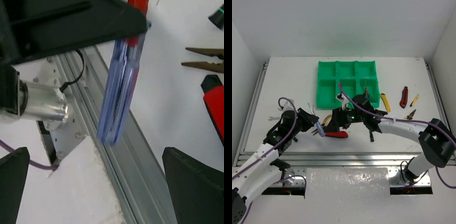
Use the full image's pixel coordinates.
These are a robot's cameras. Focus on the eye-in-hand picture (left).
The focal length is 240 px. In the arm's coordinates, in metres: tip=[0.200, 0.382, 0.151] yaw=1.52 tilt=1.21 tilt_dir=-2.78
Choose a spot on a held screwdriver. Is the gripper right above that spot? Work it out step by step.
Held screwdriver: pixel (121, 82)
Where the gripper would land: (206, 155)
Offset right in the image ≈ 0.003 m
Offset up in the image ≈ 0.049 m
Image right, in the arm's axes = (cos(yaw), sin(yaw)) = (cos(1.52), sin(1.52)) = (0.051, 0.999)
Image up, in the arm's axes = (-sin(yaw), cos(yaw)) = (-0.999, 0.051)
Move = offset right * image right + offset up * image up = 0.003 * (0.051, 0.999) + 0.049 * (-0.999, 0.051) = (-0.049, 0.005) m
Goal = tip + move = (0.200, 0.382) + (-0.049, 0.005) = (0.151, 0.387) m
Length of the move = sqrt((-0.049)^2 + 0.005^2) = 0.049 m
Lined up (within 0.02 m)? 0.049 >= 0.02, so no
